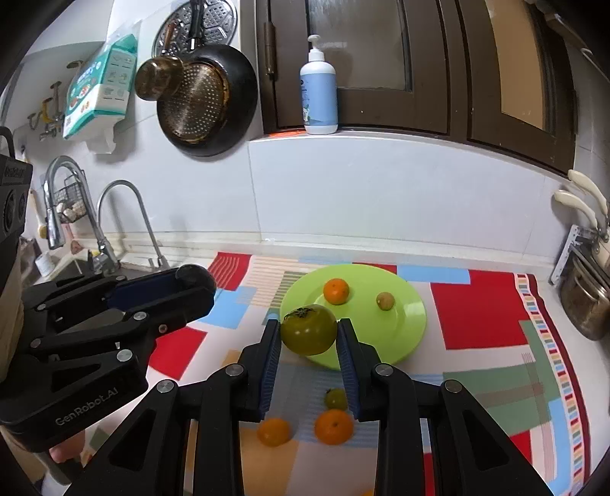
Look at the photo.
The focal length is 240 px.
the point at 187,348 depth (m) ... 0.305
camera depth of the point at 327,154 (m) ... 0.361
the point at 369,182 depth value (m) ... 0.373
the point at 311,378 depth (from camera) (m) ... 0.267
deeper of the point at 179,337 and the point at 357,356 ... point at 179,337
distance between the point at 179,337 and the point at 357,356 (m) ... 0.334
